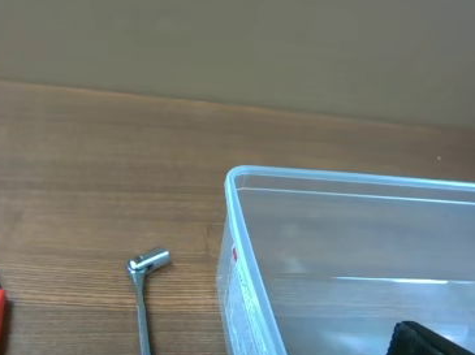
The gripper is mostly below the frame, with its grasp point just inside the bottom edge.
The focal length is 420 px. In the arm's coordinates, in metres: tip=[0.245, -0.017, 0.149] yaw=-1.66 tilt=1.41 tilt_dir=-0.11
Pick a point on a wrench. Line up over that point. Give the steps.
Wrench: pixel (146, 350)
Spot straight below the gripper: below the picture
Offset right in the picture ≈ -0.005 m
Offset up in the picture ≈ 0.105 m
Picture right, in the arm's axes = (cos(yaw), sin(yaw)) = (cos(-1.66), sin(-1.66)) = (-0.089, -0.996)
Picture up, in the arm's axes = (-sin(yaw), cos(yaw)) = (0.996, -0.089)
Move = offset right × picture right + offset up × picture up = -0.005 × (-0.089, -0.996) + 0.105 × (0.996, -0.089) = (0.105, -0.004) m
Goal = tip + move = (0.245, -0.017) + (0.105, -0.004) = (0.350, -0.021) m
Length of the move = √(0.105² + (-0.004)²) = 0.105 m
Already lined up (within 0.02 m)? 0.105 ≥ 0.02, so no
